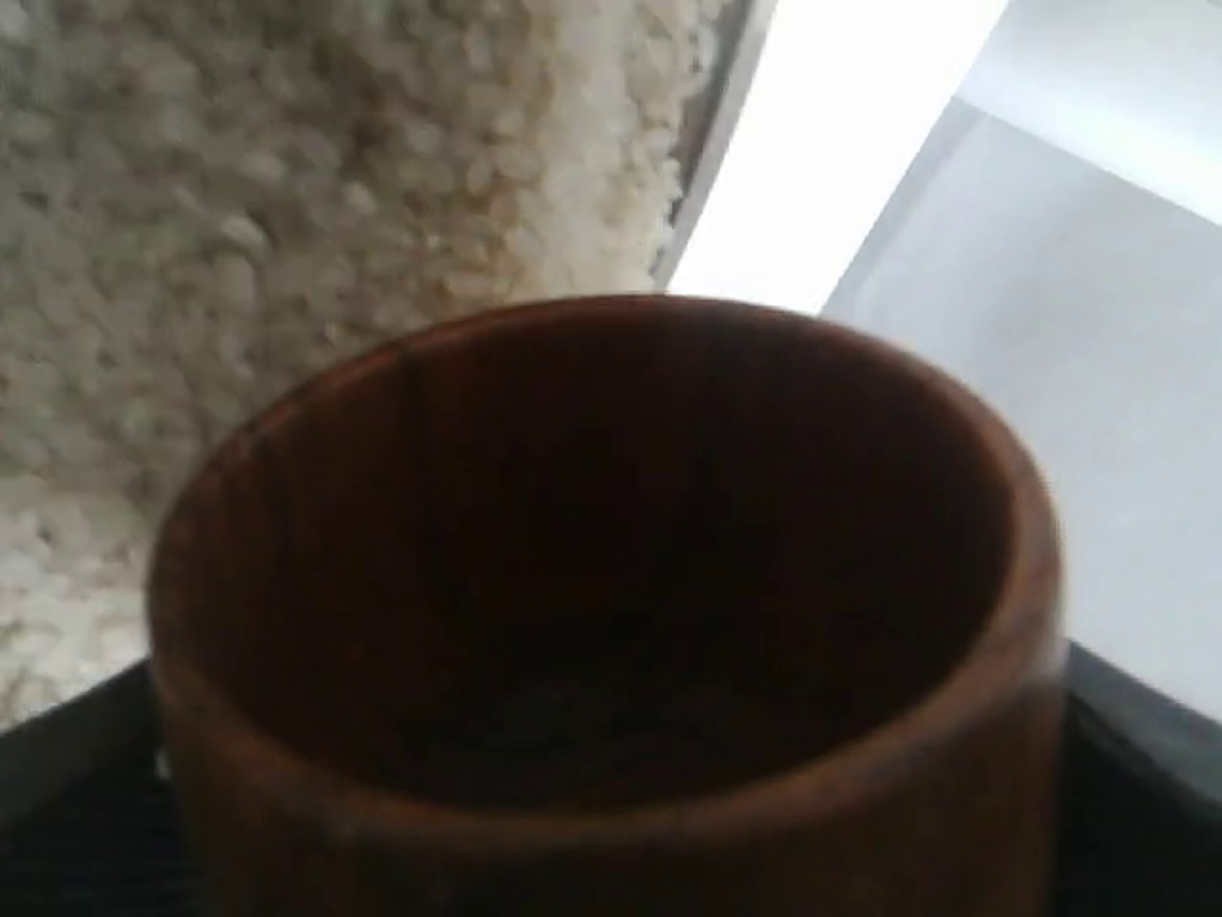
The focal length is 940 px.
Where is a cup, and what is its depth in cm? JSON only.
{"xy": [621, 606], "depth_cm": 12.1}
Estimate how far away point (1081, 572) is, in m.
0.413
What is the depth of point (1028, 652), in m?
0.068
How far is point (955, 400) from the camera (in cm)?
9.2
